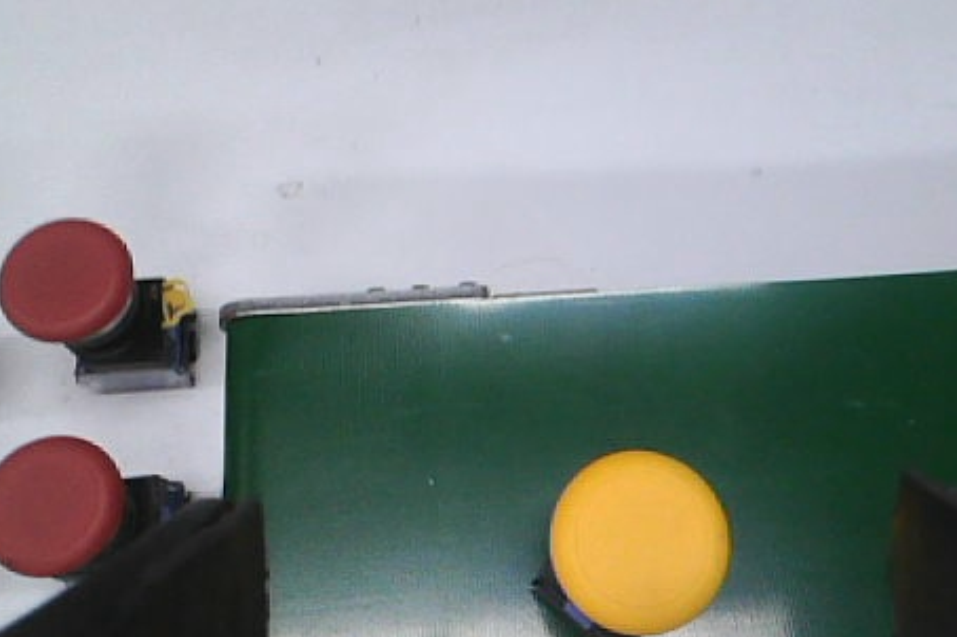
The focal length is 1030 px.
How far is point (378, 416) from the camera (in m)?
0.30
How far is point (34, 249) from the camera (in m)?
0.30
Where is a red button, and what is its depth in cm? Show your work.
Position in the image: (51, 507)
Edge pixels: (52, 437), (52, 574)
Apparent span = 574 − 437 = 137 px
Real span ≈ 3.6 cm
Distance = focal length × real span ÷ apparent span = 1030 × 3.6 ÷ 137 = 27.1 cm
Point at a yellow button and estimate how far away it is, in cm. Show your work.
Position in the image: (641, 543)
Edge pixels: (640, 452), (640, 633)
Apparent span = 633 − 452 = 181 px
Real span ≈ 3.6 cm
Distance = focal length × real span ÷ apparent span = 1030 × 3.6 ÷ 181 = 20.5 cm
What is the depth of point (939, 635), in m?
0.10
